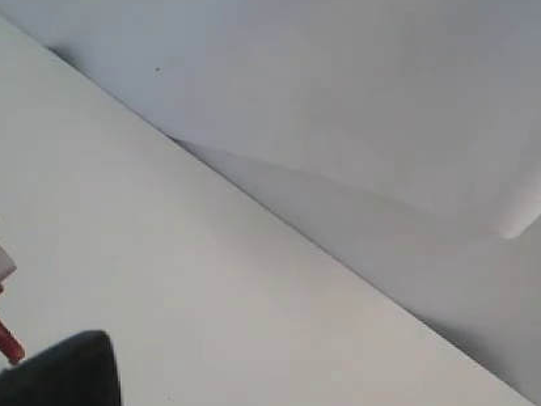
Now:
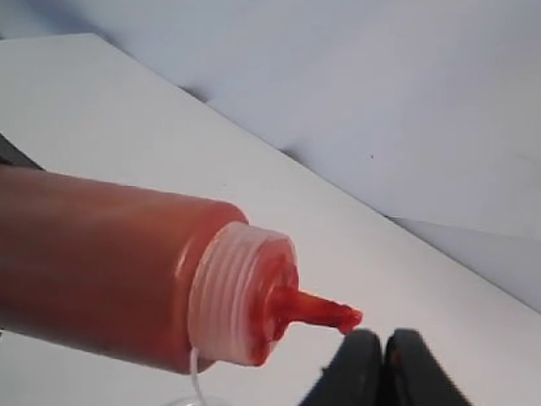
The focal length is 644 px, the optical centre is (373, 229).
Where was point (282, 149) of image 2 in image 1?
[50, 47]
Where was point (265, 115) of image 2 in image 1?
[29, 4]
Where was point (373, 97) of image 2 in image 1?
[163, 1]
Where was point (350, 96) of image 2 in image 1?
out of view
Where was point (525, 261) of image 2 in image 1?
[314, 198]
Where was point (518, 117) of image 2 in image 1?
[317, 46]
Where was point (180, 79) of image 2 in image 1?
out of view
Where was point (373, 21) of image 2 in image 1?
out of view
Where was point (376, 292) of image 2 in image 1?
[151, 219]
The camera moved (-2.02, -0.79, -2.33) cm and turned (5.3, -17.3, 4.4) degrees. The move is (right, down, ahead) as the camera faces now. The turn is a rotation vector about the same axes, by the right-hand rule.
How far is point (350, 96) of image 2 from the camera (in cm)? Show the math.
In image 1: out of view, so can't triangulate
Depth ~ 75.9 cm
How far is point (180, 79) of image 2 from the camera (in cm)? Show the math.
In image 1: out of view, so can't triangulate
Depth ~ 96.1 cm
